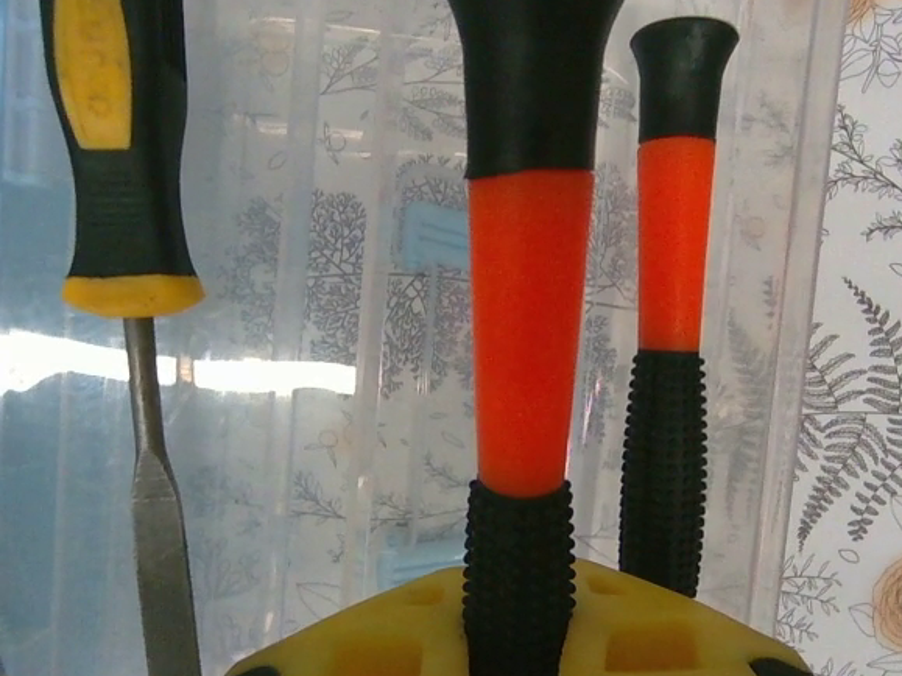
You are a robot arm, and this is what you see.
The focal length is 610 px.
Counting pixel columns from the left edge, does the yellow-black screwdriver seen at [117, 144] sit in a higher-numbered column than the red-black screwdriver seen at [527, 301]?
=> no
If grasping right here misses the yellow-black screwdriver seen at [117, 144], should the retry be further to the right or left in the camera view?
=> left
